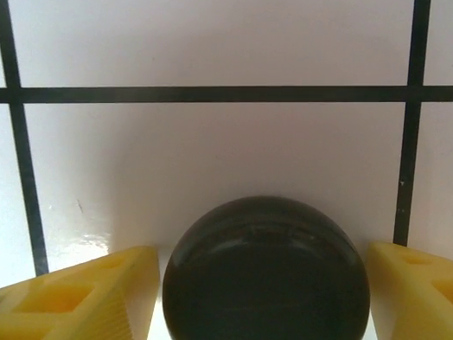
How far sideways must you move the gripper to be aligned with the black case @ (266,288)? Right by 0.1 centimeters.
